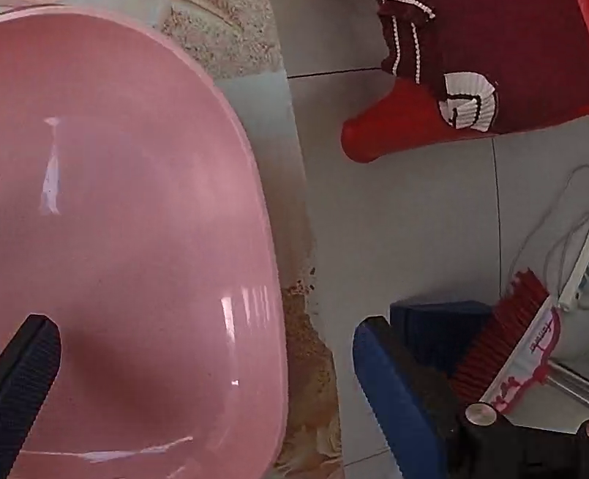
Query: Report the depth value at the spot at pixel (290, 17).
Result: 0.677m
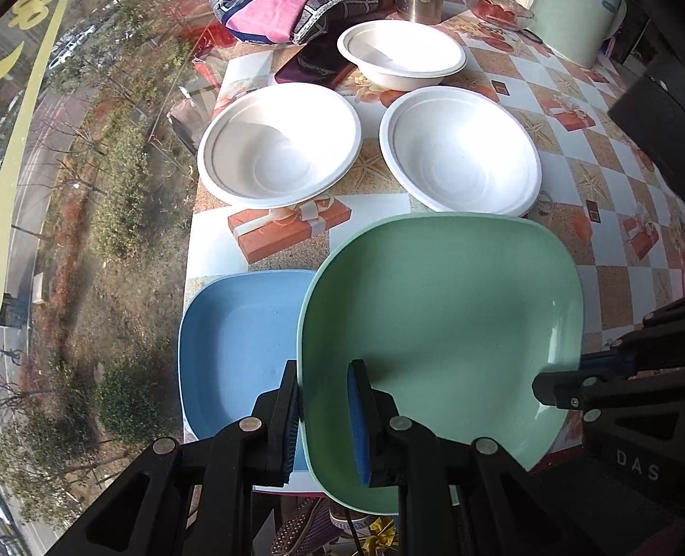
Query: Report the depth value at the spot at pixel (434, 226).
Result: 0.120m
